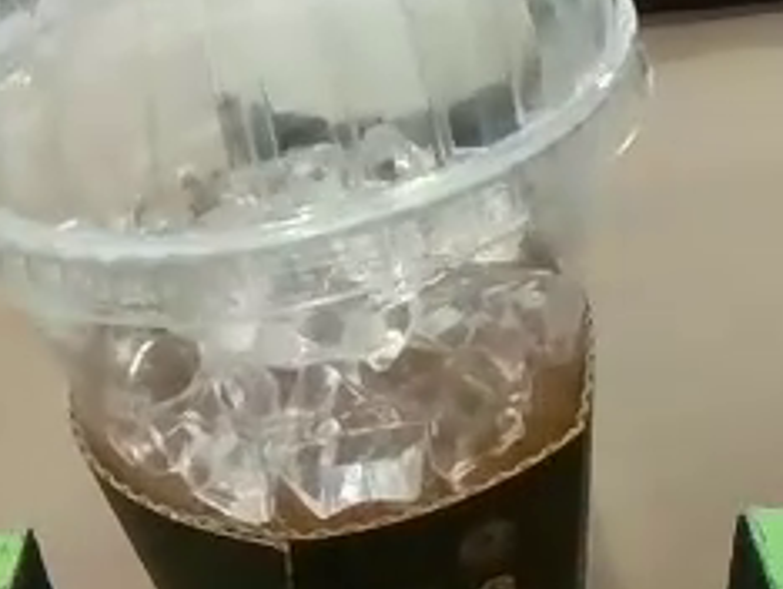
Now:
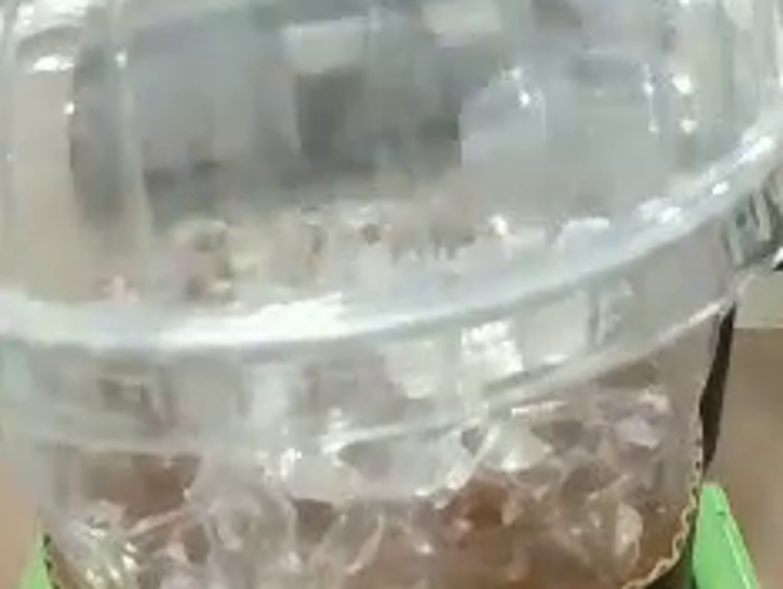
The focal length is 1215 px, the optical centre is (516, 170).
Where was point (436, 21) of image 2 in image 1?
moved
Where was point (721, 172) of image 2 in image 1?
moved
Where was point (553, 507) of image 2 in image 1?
moved
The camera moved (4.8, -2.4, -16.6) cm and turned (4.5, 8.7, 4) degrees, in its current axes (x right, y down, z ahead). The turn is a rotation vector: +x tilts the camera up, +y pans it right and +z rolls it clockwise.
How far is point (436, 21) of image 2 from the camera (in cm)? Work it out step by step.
Same point in image 1: it moved, so can't triangulate
Estimated depth ≈ 8.1 cm
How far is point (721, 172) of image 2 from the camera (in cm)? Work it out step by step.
Same point in image 1: it moved, so can't triangulate
Estimated depth ≈ 8.7 cm
